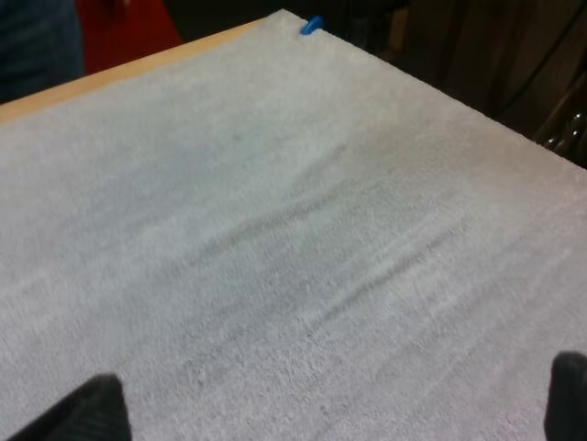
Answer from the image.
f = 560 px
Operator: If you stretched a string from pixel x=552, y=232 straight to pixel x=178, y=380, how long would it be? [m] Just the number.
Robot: 0.398
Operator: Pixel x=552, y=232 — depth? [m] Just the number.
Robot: 0.578
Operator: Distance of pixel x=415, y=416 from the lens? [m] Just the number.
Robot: 0.421
